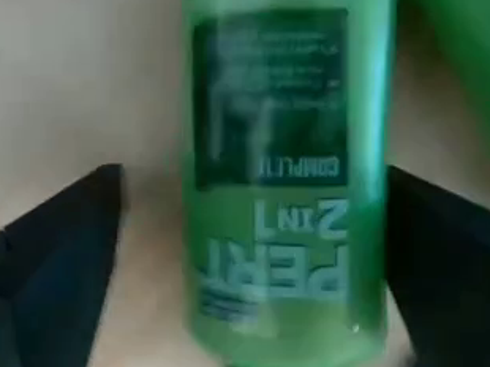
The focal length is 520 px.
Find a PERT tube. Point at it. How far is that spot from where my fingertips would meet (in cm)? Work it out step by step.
Where the fingertips would meet: pixel (258, 197), depth ≈ 10.9 cm
PERT tube: pixel (373, 217), depth ≈ 8.4 cm
Ahead = object depth - fingertip depth = 8.4 - 10.9 = -2.5 cm
Right of the fingertips ≈ 1.7 cm
Down from the fingertips ≈ -0.1 cm
Distance = √(ahead² + right² + down²) = √((-2.5)² + 1.7² + (-0.1)²) = 3.0 cm
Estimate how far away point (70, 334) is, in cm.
7.7
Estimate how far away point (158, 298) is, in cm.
11.3
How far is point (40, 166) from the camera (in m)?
0.104
